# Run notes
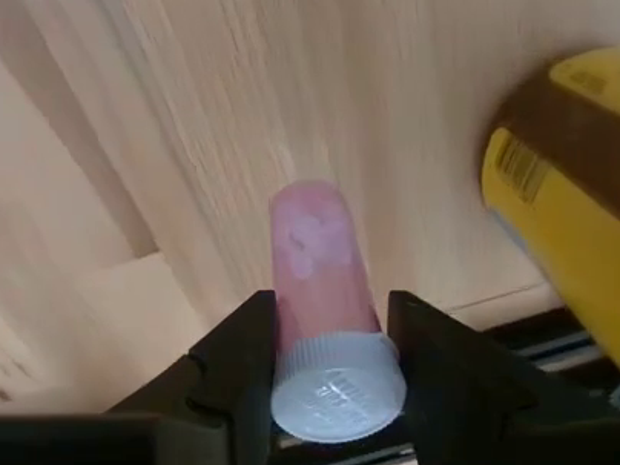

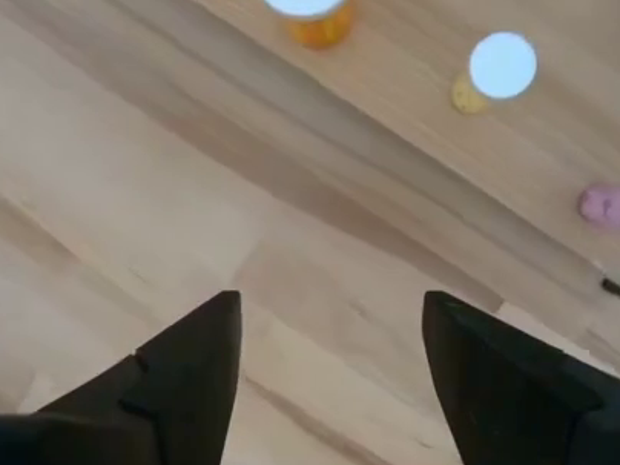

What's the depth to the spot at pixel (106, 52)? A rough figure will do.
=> about 33 cm
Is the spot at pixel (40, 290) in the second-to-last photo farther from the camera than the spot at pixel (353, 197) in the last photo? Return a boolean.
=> false
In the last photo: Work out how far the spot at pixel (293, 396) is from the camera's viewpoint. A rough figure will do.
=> about 34 cm
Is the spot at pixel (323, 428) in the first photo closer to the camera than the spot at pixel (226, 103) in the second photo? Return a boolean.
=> true
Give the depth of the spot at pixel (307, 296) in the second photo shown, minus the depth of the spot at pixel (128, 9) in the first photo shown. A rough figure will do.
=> 19 cm
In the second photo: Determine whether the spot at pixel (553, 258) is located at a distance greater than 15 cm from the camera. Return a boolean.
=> true
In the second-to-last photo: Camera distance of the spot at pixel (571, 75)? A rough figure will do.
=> about 15 cm
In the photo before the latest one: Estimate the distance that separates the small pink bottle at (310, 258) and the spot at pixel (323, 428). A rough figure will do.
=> about 4 cm
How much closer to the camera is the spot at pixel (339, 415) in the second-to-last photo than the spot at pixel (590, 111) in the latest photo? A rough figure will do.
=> 17 cm
